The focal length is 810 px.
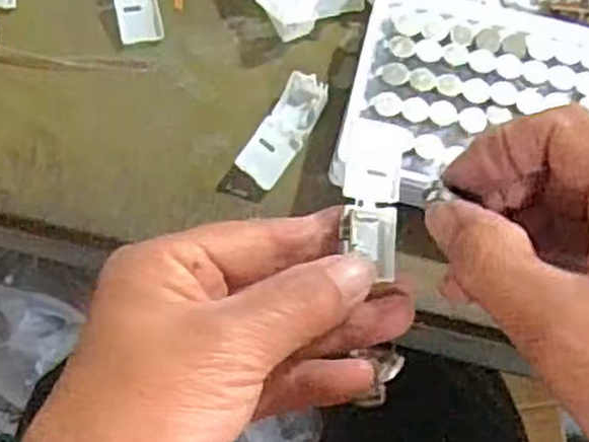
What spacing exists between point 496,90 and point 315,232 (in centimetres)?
11.6

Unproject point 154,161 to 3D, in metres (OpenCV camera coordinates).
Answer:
(-0.060, -0.026, 0.348)

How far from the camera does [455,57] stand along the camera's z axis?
13.46 inches

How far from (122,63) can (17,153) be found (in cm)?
6.1

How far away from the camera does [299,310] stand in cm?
24.1

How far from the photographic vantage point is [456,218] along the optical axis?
24.3cm

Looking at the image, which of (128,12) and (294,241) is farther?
(128,12)

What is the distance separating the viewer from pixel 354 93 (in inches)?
13.33

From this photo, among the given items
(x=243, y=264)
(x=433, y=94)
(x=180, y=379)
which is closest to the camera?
(x=180, y=379)

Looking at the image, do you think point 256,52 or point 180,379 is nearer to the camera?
point 180,379

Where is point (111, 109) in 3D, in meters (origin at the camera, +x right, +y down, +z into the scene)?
(-0.080, -0.049, 0.353)

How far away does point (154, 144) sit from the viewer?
13.78 inches

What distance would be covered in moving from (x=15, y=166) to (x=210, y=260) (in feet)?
0.427

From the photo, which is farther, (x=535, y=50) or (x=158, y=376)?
(x=535, y=50)

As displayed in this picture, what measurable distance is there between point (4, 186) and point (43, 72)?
0.181 feet

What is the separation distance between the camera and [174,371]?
0.217m

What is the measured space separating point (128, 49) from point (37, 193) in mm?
78

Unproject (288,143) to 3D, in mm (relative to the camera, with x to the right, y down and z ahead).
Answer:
(-3, -33, 347)

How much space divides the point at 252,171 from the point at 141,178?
49 millimetres

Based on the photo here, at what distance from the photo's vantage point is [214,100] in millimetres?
358

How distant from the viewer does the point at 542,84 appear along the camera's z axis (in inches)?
13.43

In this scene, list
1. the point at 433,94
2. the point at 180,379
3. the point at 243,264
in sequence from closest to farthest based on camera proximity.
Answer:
the point at 180,379 < the point at 243,264 < the point at 433,94

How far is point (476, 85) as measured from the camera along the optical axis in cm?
33.8
